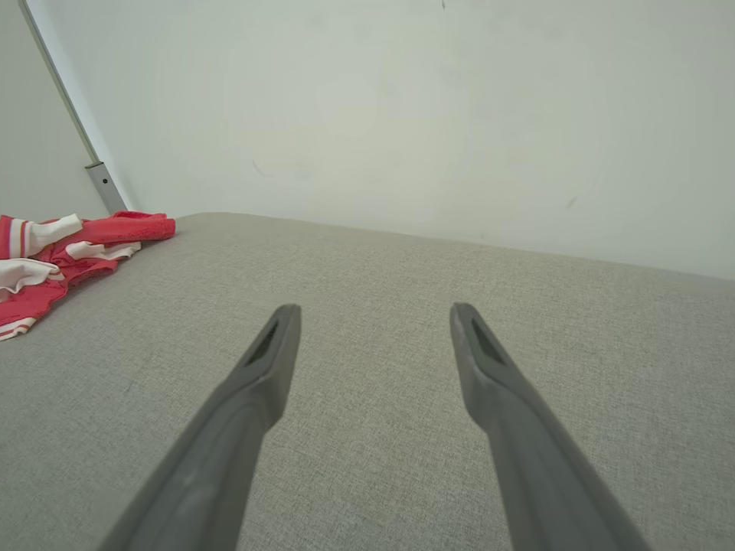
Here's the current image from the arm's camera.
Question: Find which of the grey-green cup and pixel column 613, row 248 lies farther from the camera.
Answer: not in view

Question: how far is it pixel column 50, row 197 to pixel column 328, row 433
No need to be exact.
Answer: 1.00 meters

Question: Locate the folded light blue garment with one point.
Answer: not visible

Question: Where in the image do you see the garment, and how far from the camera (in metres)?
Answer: column 27, row 268, 0.39 meters

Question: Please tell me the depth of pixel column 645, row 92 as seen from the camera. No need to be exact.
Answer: 0.39 meters

